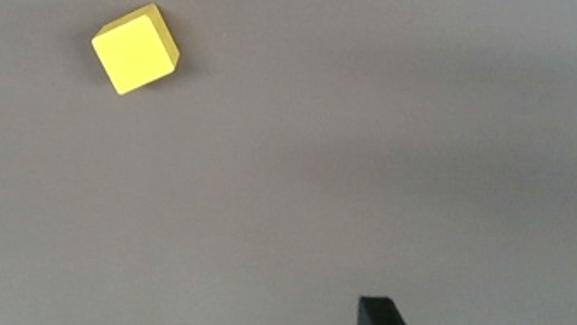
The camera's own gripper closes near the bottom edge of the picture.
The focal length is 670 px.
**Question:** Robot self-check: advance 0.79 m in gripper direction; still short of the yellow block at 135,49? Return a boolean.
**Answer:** false

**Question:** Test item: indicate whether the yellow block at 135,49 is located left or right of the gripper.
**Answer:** left

